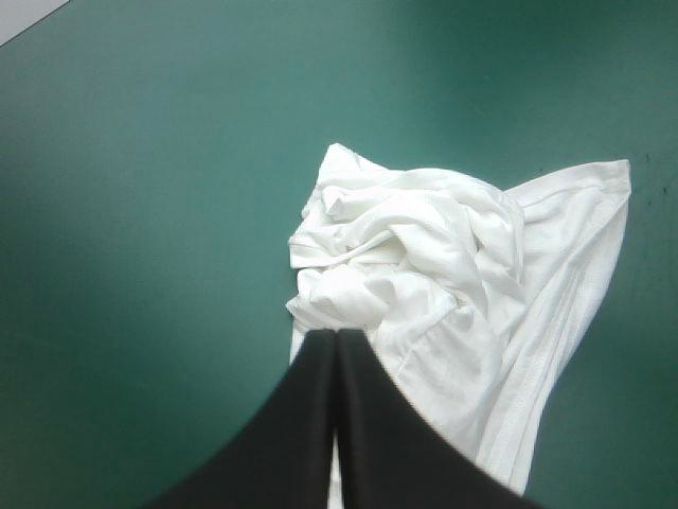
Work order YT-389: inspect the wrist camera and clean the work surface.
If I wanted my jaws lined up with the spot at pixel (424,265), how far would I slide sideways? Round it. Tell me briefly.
Roughly 7 centimeters to the right.
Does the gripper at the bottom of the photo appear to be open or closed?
Closed
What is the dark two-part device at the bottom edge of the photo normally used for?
It is normally used for grasping and holding objects.
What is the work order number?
YT-389
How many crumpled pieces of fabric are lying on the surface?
One
